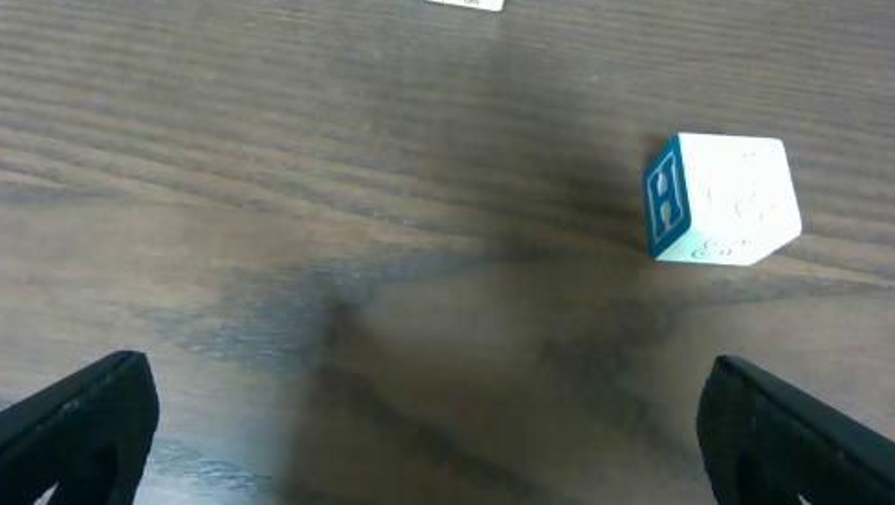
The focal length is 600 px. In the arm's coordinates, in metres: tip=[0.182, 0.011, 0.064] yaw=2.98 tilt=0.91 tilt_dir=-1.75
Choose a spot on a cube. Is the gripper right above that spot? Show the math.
Cube: pixel (718, 182)
Where the gripper would land: (410, 422)
Gap right in the image ≈ 0.083 m
Gap up in the image ≈ 0.060 m
Image right, in the arm's axes = (cos(yaw), sin(yaw)) = (cos(2.98), sin(2.98)) = (-0.987, 0.161)
Image up, in the arm's axes = (-sin(yaw), cos(yaw)) = (-0.161, -0.987)
Move = gap right · image right + gap up · image up = 0.083 · (-0.987, 0.161) + 0.060 · (-0.161, -0.987) = (-0.092, -0.046) m
Target = tip + move = (0.182, 0.011) + (-0.092, -0.046) = (0.090, -0.035) m
Length of the move = √((-0.092)² + (-0.046)²) = 0.103 m
Lined up (within 0.02 m)? 0.103 ≥ 0.02, so no
